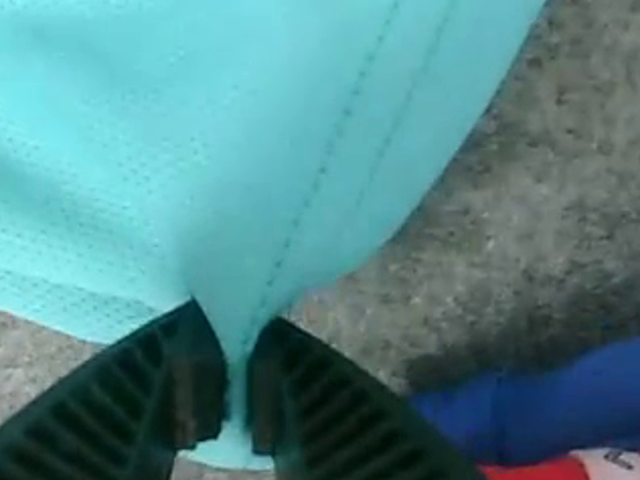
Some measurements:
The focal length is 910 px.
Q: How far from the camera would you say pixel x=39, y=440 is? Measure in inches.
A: 4 inches
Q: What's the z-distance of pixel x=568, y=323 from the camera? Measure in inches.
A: 7 inches
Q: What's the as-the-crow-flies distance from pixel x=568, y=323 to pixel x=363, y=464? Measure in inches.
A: 3 inches
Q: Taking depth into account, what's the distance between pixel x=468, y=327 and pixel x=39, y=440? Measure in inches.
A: 4 inches
